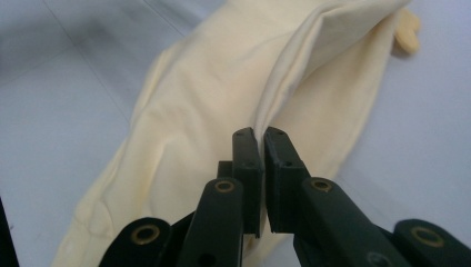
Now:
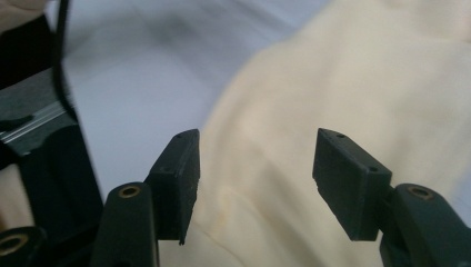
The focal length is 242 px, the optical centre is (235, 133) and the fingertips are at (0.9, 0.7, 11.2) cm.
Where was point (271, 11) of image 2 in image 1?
[187, 6]
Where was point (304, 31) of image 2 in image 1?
[206, 22]
